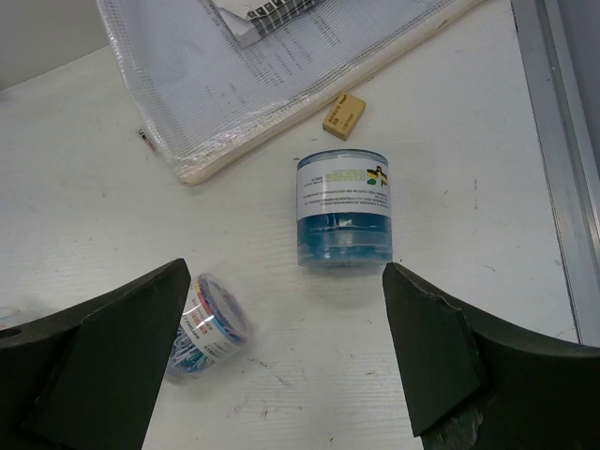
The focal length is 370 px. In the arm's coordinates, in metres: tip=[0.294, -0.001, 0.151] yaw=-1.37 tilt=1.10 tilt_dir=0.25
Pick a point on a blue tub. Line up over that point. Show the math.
Blue tub: at (342, 208)
Spot straight below the gripper: (309, 288)
Error right in the image ≈ 0.025 m
Error up in the image ≈ 0.046 m
Image right, in the arm's axes = (cos(yaw), sin(yaw)) = (cos(-1.37), sin(-1.37)) = (0.199, -0.980)
Image up, in the arm's axes = (-sin(yaw), cos(yaw)) = (0.980, 0.199)
Move = error right × image right + error up × image up = 0.025 × (0.199, -0.980) + 0.046 × (0.980, 0.199) = (0.050, -0.015) m
Goal = tip + move = (0.294, -0.001) + (0.050, -0.015) = (0.344, -0.016) m
Distance to move = √(0.050² + (-0.015)²) = 0.052 m
Already lined up (within 0.02 m)? 0.052 ≥ 0.02, so no
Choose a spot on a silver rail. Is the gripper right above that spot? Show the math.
Silver rail: at (554, 142)
Spot straight below the gripper: (309, 288)
Error right in the image ≈ 0.193 m
Error up in the image ≈ 0.115 m
Image right, in the arm's axes = (cos(yaw), sin(yaw)) = (cos(-1.37), sin(-1.37)) = (0.199, -0.980)
Image up, in the arm's axes = (-sin(yaw), cos(yaw)) = (0.980, 0.199)
Move = error right × image right + error up × image up = 0.193 × (0.199, -0.980) + 0.115 × (0.980, 0.199) = (0.151, -0.166) m
Goal = tip + move = (0.294, -0.001) + (0.151, -0.166) = (0.445, -0.167) m
Distance to move = √(0.151² + (-0.166)²) = 0.224 m
Lined up (within 0.02 m)? 0.224 ≥ 0.02, so no
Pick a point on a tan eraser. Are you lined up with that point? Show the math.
Tan eraser: at (344, 114)
Spot straight below the gripper: (309, 288)
Error right in the image ≈ 0.029 m
Error up in the image ≈ 0.136 m
Image right, in the arm's axes = (cos(yaw), sin(yaw)) = (cos(-1.37), sin(-1.37)) = (0.199, -0.980)
Image up, in the arm's axes = (-sin(yaw), cos(yaw)) = (0.980, 0.199)
Move = error right × image right + error up × image up = 0.029 × (0.199, -0.980) + 0.136 × (0.980, 0.199) = (0.139, -0.001) m
Goal = tip + move = (0.294, -0.001) + (0.139, -0.001) = (0.433, -0.002) m
Distance to move = √(0.139² + (-0.001)²) = 0.139 m
Lined up (within 0.02 m)? 0.139 ≥ 0.02, so no
